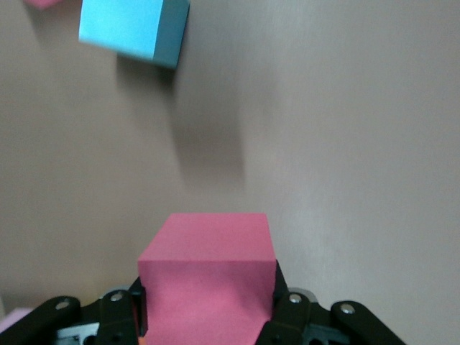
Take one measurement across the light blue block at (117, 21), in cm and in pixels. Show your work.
Physical span ≈ 8.3 cm
Opposite edges: (80, 14), (183, 35)
Span in the image = sqrt((183 - 80)^2 + (35 - 14)^2) = 105 px
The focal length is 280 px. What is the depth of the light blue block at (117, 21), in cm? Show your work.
Depth = focal length * physical span / span in the image = 280 * 8.3 / 105 = 22.1 cm
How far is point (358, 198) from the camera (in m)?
0.277
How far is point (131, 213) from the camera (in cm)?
30.6
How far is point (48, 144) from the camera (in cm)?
29.8
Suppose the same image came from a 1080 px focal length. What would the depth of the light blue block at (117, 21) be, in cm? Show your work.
Depth = focal length * physical span / span in the image = 1080 * 8.3 / 105 = 85.4 cm
